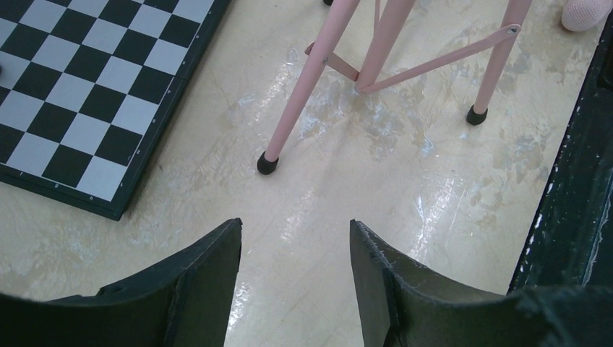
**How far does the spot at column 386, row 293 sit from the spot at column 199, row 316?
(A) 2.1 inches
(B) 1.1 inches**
(A) 2.1 inches

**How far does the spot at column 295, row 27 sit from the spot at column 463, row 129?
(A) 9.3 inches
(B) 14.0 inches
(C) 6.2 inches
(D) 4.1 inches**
(A) 9.3 inches

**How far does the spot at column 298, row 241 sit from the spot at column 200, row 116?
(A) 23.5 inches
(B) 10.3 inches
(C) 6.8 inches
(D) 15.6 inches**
(C) 6.8 inches

